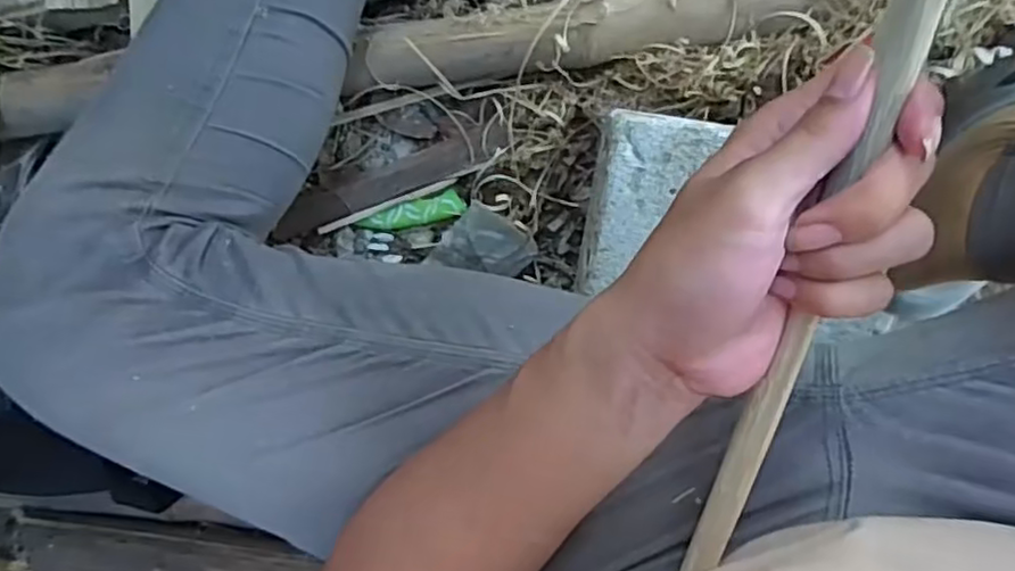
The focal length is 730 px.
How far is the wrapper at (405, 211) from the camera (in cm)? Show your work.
Endpoints: (358, 226), (459, 195)
Physical span ≈ 8.5 cm
Apparent span = √((459 − 358)² + (226 − 195)²) = 106 px
Distance = focal length × physical span / apparent span = 730 × 8.5 / 106 = 58.5 cm
